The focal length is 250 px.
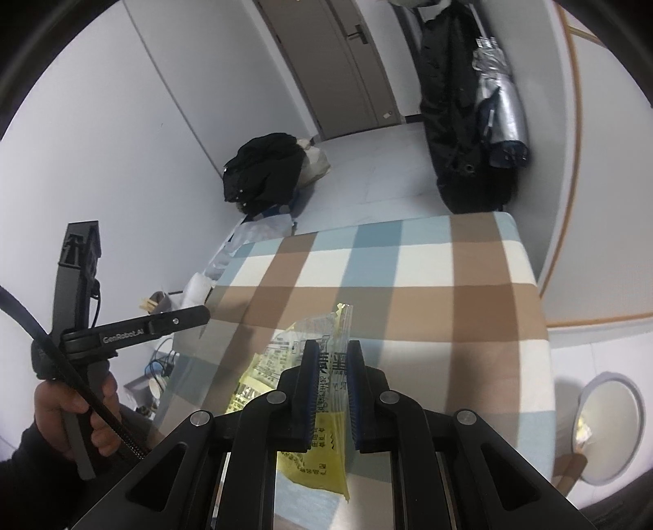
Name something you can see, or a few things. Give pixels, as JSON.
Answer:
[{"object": "round grey bin", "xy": [612, 428]}]

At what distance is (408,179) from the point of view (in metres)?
1.202

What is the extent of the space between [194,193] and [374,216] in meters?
0.890

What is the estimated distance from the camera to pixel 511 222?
0.805ft

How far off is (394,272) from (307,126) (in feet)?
7.999

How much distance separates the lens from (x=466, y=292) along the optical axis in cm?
21.7

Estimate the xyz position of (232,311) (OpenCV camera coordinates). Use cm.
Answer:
(-14.0, 4.0, 32.4)

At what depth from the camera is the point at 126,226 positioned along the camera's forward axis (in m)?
0.742

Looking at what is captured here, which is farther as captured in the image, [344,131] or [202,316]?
[344,131]

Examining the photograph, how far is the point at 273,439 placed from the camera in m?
0.066

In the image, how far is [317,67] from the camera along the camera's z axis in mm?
1659

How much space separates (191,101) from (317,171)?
925 mm

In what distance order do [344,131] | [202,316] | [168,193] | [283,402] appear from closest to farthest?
[283,402] < [202,316] < [168,193] < [344,131]

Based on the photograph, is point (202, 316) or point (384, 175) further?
point (384, 175)

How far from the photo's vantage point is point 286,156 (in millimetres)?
1140

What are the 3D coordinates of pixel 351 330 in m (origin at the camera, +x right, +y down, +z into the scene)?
(0.017, 0.047, 0.242)

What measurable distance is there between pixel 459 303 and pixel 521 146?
266 mm

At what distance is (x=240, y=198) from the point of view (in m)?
1.062
